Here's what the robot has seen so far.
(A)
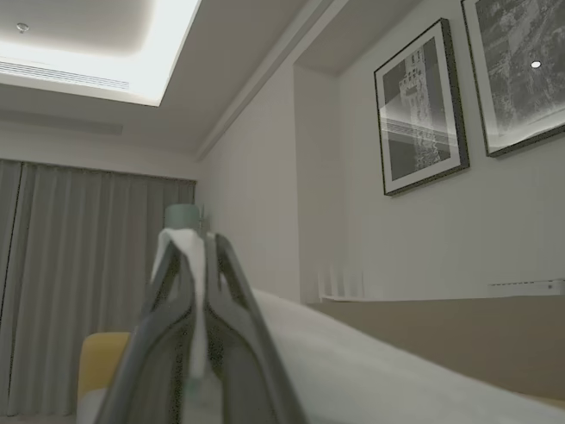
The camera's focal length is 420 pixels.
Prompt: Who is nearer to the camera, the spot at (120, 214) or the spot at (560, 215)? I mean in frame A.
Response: spot at (560, 215)

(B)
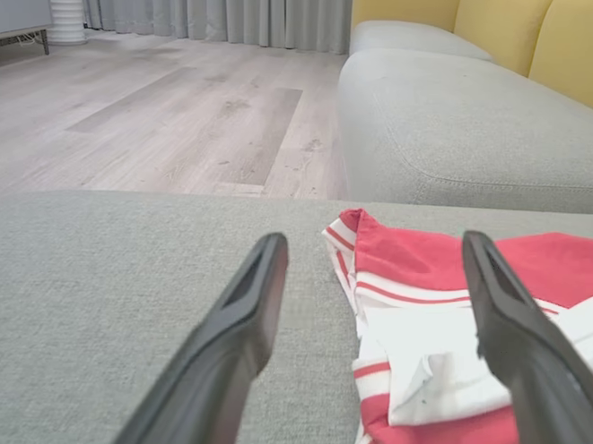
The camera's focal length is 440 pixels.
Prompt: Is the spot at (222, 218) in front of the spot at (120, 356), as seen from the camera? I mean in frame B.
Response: no

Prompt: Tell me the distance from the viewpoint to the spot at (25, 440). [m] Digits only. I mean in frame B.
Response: 0.20

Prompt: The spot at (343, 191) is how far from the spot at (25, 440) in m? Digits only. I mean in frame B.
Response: 1.10

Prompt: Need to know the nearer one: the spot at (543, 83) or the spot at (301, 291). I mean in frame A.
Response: spot at (543, 83)

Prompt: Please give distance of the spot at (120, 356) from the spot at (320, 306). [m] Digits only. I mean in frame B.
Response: 0.10

